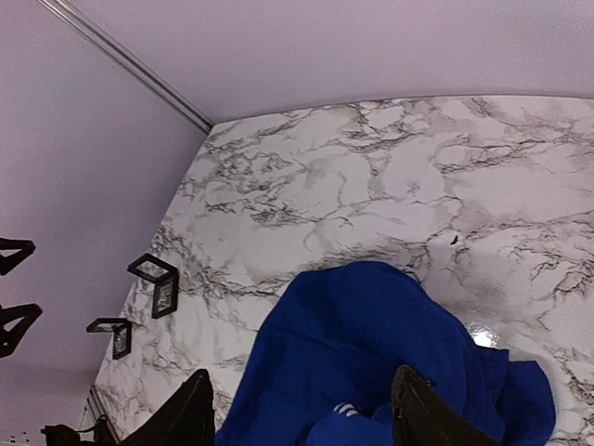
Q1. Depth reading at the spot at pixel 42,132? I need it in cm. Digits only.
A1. 48

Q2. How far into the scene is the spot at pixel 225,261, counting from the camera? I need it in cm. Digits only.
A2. 47

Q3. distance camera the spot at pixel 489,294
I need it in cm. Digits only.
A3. 24

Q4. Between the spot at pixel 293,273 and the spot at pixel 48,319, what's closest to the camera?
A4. spot at pixel 293,273

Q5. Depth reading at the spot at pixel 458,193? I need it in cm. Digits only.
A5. 30

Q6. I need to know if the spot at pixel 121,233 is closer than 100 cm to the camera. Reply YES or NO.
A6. YES.

